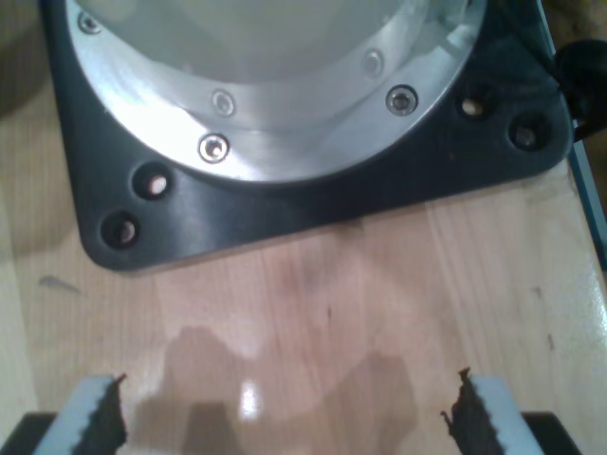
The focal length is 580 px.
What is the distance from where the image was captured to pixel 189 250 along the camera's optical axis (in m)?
0.169

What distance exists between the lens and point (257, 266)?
0.172 metres

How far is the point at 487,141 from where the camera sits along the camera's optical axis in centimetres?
16.4

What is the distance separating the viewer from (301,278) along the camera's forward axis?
170mm

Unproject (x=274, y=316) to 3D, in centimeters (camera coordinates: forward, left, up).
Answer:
(17.0, 0.9, -2.5)

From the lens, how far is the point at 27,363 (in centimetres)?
17.5

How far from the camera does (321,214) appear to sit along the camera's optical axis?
0.167 m

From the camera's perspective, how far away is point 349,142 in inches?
6.19

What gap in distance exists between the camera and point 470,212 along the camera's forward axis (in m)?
0.167

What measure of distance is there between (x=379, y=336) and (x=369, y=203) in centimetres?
3.8

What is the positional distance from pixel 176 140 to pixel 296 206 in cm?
3.8

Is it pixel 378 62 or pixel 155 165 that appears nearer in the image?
pixel 378 62

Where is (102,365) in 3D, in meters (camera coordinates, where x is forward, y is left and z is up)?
(0.173, 0.060, -0.040)

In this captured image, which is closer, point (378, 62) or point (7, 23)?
point (378, 62)

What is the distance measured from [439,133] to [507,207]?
2.9 cm

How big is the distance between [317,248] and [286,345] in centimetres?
3.0

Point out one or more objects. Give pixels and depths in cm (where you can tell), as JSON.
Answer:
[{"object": "black base plate", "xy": [314, 203], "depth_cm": 16.7}, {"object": "round metal flange", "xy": [274, 86]}]
